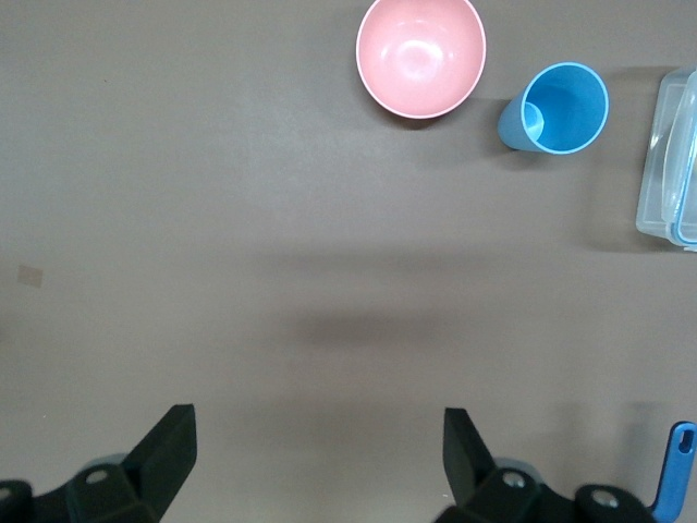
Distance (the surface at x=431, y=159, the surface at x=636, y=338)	0.356 m.
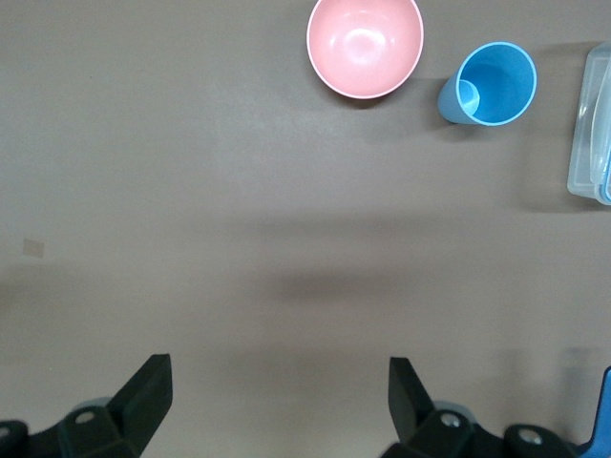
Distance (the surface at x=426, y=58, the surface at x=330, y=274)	0.314 m.
